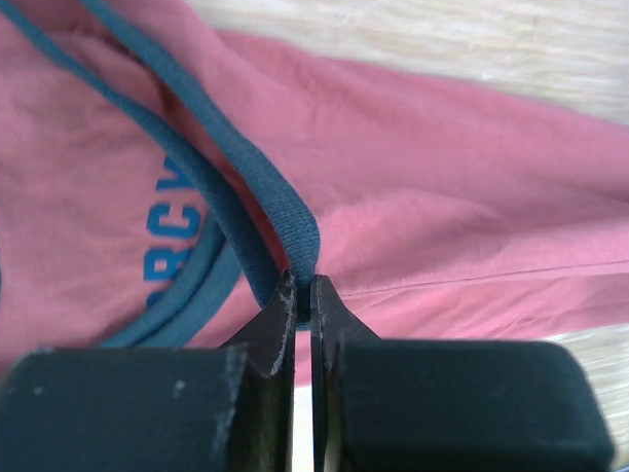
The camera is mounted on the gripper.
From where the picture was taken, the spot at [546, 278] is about 0.30 meters away.
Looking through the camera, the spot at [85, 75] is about 0.19 meters away.
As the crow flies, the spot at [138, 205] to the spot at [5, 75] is 0.08 meters.
